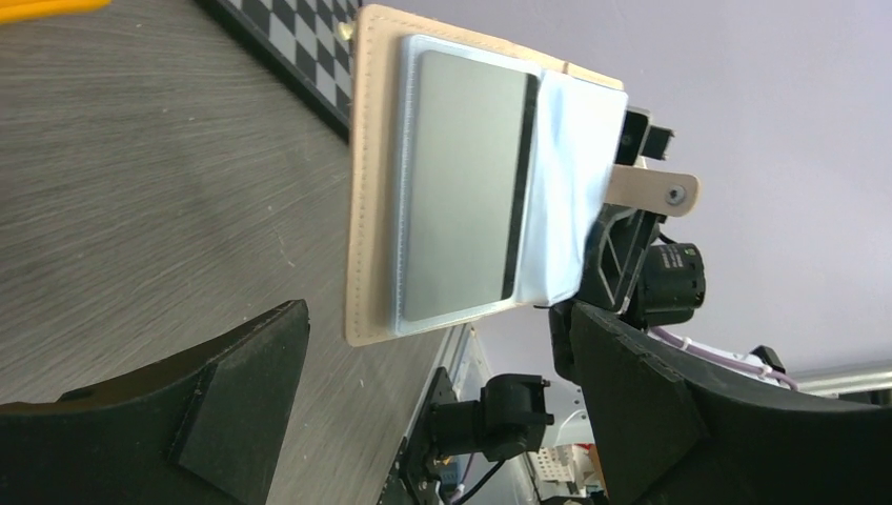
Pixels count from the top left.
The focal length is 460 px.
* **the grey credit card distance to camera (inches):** 5.5
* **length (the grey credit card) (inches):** 3.2
